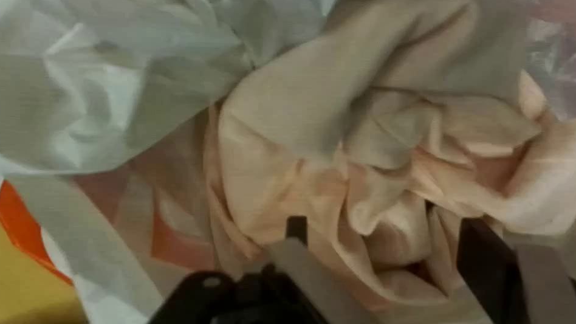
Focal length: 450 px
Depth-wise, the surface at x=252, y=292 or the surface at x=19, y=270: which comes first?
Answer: The surface at x=252, y=292 is nearer.
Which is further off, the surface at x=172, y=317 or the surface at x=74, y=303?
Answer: The more distant is the surface at x=74, y=303.
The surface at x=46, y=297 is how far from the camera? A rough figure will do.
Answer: 336mm from the camera.
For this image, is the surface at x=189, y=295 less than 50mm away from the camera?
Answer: no
